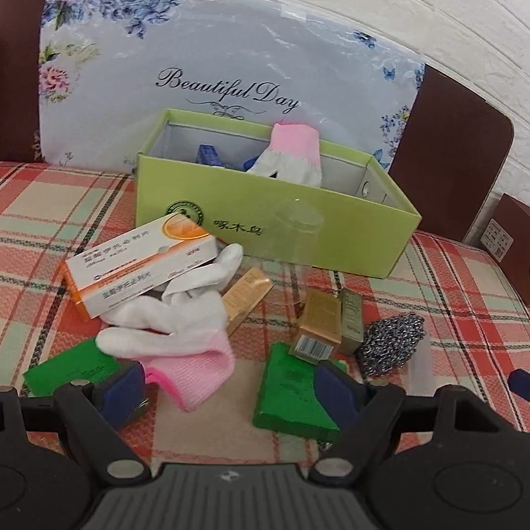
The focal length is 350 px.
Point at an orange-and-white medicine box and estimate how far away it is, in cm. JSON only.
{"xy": [138, 263], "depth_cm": 25.5}
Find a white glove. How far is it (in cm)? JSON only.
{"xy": [176, 333], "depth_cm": 22.1}
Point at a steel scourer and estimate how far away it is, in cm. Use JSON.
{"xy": [390, 343], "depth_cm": 26.7}
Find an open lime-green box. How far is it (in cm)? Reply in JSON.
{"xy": [271, 229], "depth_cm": 30.9}
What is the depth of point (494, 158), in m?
0.42
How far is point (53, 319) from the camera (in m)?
0.25
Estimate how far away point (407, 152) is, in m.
0.43
